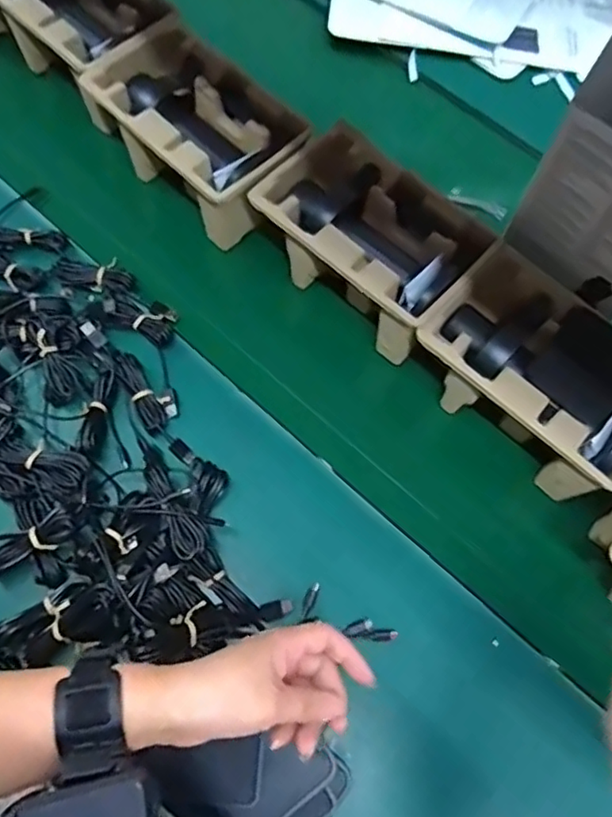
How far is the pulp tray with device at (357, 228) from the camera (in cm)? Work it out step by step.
Edges: (275, 169), (447, 301)
Actual size: about 23.3 cm
Size in pixels = sqrt((447 - 275)^2 + (301 - 169)^2) = 217 px
Focal length: about 610 px
Distance = focal length * actual size / size in pixels = 610 * 23.3 / 217 = 65.5 cm
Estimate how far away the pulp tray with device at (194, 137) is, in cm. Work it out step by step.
Edges: (85, 73), (258, 224)
Actual size: about 26.0 cm
Size in pixels = sqrt((258 - 85)^2 + (224 - 73)^2) = 230 px
Distance = focal length * actual size / size in pixels = 610 * 26.0 / 230 = 69.0 cm
